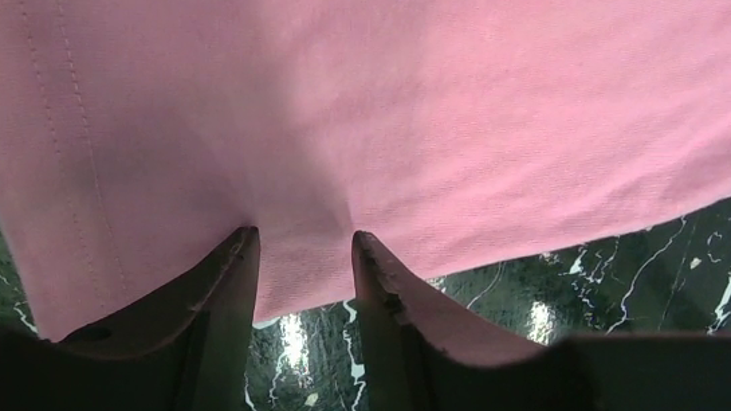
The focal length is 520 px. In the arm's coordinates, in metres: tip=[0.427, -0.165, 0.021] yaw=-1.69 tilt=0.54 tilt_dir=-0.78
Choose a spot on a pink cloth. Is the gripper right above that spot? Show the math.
Pink cloth: at (455, 53)
Where the gripper would land: (296, 233)
Gap right in the image ≈ 0.046 m
Gap up in the image ≈ 0.051 m
Image right, in the arm's axes = (cos(yaw), sin(yaw)) = (cos(-1.69), sin(-1.69)) = (-0.119, -0.993)
Image up, in the arm's axes = (-sin(yaw), cos(yaw)) = (0.993, -0.119)
Move = gap right * image right + gap up * image up = 0.046 * (-0.119, -0.993) + 0.051 * (0.993, -0.119) = (0.045, -0.052) m
Goal = tip + move = (0.427, -0.165) + (0.045, -0.052) = (0.472, -0.217) m
Distance to move = sqrt(0.045^2 + (-0.052)^2) = 0.069 m
Lined up (within 0.02 m)? 0.069 >= 0.02, so no
